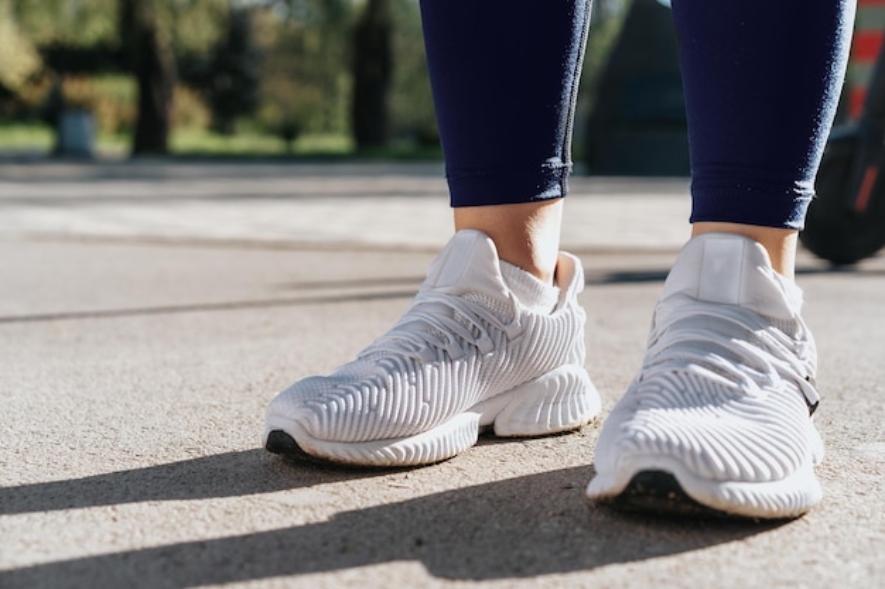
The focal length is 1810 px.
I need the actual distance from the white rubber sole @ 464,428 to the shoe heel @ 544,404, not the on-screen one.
0.08 metres
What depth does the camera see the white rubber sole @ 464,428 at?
1.21 metres
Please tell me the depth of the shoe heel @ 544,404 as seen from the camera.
1.26 metres
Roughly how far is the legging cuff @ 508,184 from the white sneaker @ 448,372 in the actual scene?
0.13 metres
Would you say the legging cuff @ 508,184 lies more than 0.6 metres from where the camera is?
Yes
